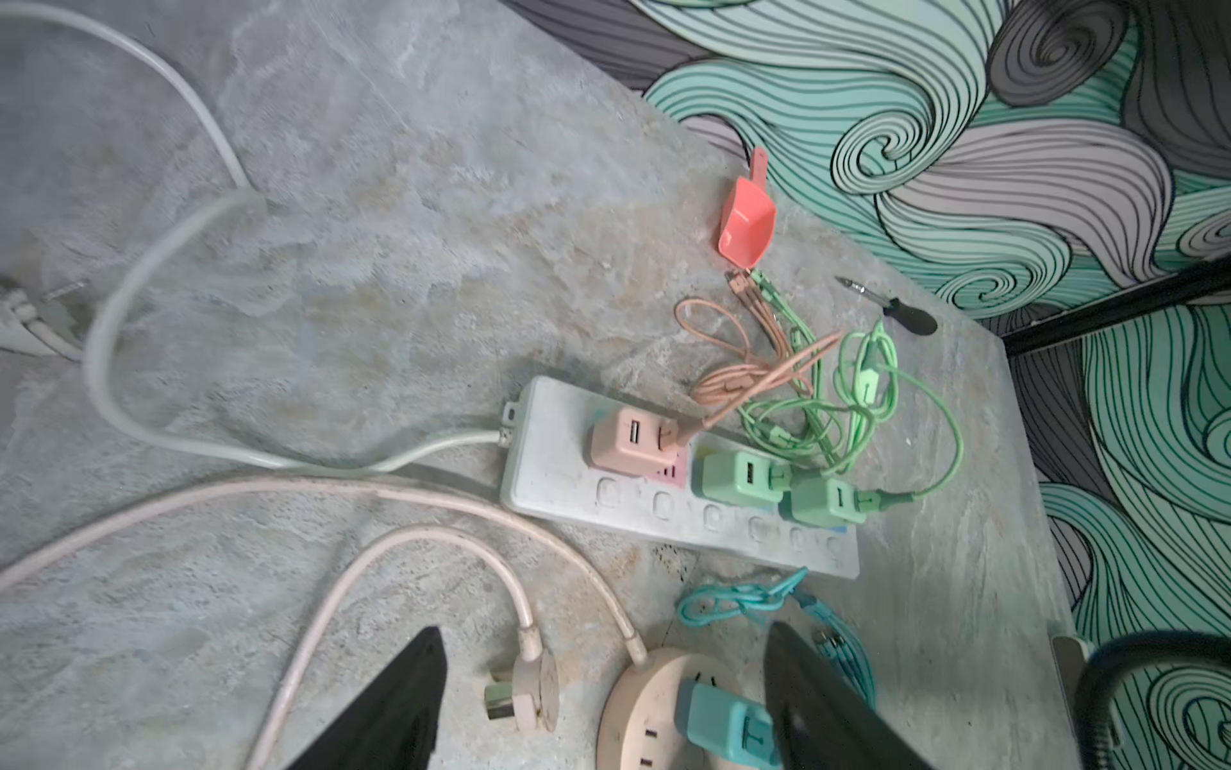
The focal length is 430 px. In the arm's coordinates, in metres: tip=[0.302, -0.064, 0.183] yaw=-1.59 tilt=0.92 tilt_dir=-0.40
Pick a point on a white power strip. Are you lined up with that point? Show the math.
White power strip: at (553, 487)
Where the gripper would land if lowered straight down: (462, 604)
Error right in the image ~ 0.040 m
Error up in the image ~ 0.059 m
Image right, in the arm's axes = (cos(yaw), sin(yaw)) = (cos(-1.59), sin(-1.59)) = (-0.019, -1.000)
Image up, in the arm's axes = (-sin(yaw), cos(yaw)) = (1.000, -0.019)
Move = error right * image right + error up * image up = 0.040 * (-0.019, -1.000) + 0.059 * (1.000, -0.019) = (0.058, -0.041) m
Goal = tip + move = (0.302, -0.064) + (0.058, -0.041) = (0.360, -0.105) m
Distance to move = sqrt(0.058**2 + (-0.041)**2) = 0.071 m
Lined up (within 0.02 m)? 0.071 >= 0.02, so no
